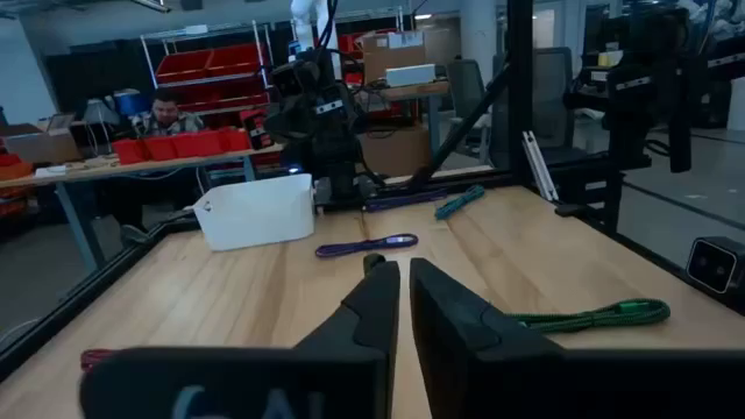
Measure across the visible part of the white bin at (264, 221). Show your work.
Real size ~ 18.5 cm
Edge pixels: (199, 221), (313, 204)
Size in the image = sqrt((313 - 199)**2 + (221 - 204)**2) = 115 px
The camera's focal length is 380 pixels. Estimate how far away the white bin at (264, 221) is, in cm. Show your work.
Depth = focal length * real size / size in the image = 380 * 18.5 / 115 = 61.1 cm
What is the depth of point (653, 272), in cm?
42.3
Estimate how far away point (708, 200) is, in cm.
238.4
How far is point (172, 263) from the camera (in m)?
0.614
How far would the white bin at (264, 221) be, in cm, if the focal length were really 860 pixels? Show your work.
Depth = focal length * real size / size in the image = 860 * 18.5 / 115 = 138.3 cm
